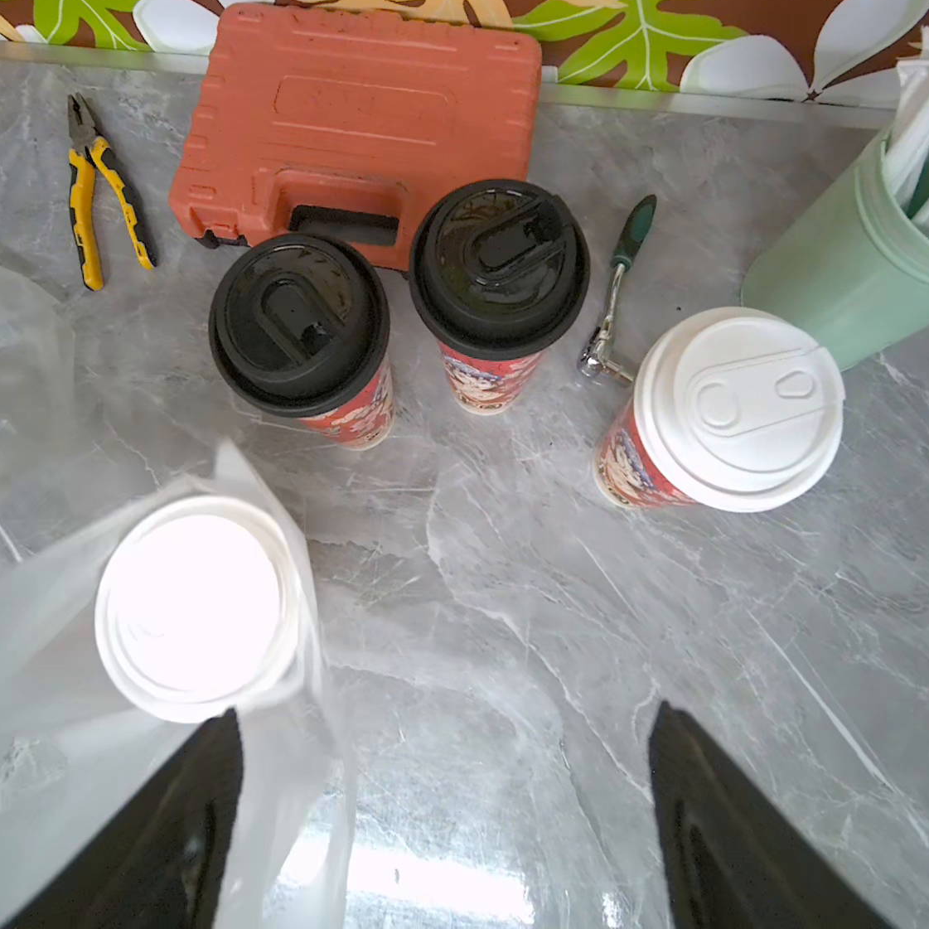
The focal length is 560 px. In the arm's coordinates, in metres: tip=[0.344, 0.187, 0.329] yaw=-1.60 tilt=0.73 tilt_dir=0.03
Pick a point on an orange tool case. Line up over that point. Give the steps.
Orange tool case: at (363, 117)
Where the gripper would land: (455, 628)
Error right in the picture ~ -0.070 m
Error up in the picture ~ 0.353 m
Picture right, in the arm's axes = (cos(yaw), sin(yaw)) = (cos(-1.60), sin(-1.60)) = (-0.029, -1.000)
Picture up, in the arm's axes = (-sin(yaw), cos(yaw)) = (1.000, -0.029)
Move = error right * picture right + error up * picture up = -0.070 * (-0.029, -1.000) + 0.353 * (1.000, -0.029) = (0.355, 0.060) m
Goal = tip + move = (0.344, 0.187) + (0.355, 0.060) = (0.699, 0.247) m
Length of the move = sqrt(0.355**2 + 0.060**2) = 0.360 m
Lined up before moving (within 0.02 m)? 0.360 >= 0.02, so no
